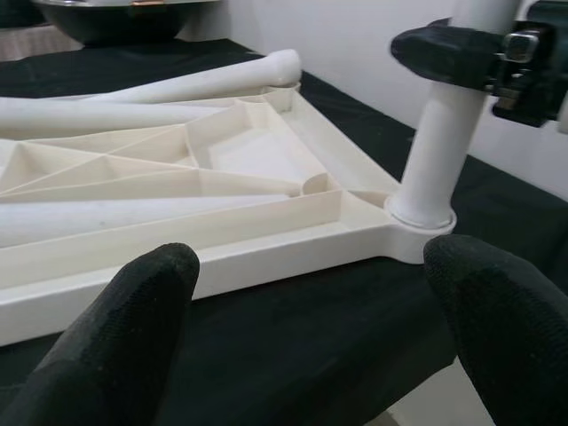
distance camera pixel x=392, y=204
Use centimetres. 30.1 cm
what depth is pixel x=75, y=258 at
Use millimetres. 247 mm
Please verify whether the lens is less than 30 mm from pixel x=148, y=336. No
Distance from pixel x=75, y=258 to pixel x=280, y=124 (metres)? 0.280 m
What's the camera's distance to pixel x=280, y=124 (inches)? 17.7 in
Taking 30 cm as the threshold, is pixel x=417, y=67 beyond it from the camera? No
